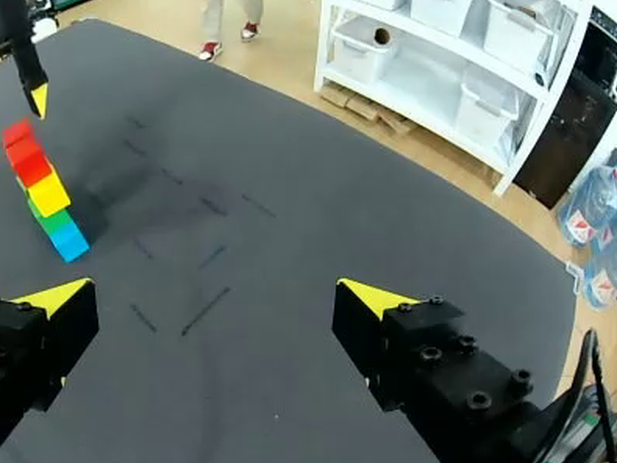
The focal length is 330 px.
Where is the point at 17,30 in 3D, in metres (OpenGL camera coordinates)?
(-0.180, 0.123, -0.119)

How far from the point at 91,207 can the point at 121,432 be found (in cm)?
24.4

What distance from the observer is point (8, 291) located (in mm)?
233

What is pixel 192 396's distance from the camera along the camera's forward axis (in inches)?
9.14

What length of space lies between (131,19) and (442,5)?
2.432 meters

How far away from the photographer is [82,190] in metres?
0.319

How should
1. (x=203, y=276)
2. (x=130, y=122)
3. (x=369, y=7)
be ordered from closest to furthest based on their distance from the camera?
1. (x=203, y=276)
2. (x=130, y=122)
3. (x=369, y=7)

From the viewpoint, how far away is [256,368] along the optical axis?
0.837 feet

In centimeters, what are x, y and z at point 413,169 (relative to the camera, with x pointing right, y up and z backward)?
(13.5, 7.2, -40.2)

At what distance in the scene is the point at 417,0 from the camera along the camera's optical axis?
1.045 meters

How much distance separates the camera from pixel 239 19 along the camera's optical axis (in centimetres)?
213.8

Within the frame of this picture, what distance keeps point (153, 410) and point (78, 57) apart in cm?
65.5

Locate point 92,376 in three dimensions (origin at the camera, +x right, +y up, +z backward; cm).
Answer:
(-17.0, -13.5, -22.0)

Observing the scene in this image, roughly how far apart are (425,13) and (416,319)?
4.580 feet

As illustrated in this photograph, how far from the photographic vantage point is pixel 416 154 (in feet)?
4.861

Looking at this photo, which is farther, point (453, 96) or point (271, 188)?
point (453, 96)

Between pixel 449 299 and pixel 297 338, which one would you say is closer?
pixel 297 338

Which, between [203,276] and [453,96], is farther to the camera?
[453,96]

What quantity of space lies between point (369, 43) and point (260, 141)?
1253mm

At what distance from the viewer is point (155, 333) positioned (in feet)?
0.833

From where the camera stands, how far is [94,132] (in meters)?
0.371

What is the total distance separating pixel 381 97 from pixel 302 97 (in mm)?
435

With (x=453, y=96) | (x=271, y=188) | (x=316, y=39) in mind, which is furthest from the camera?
(x=316, y=39)
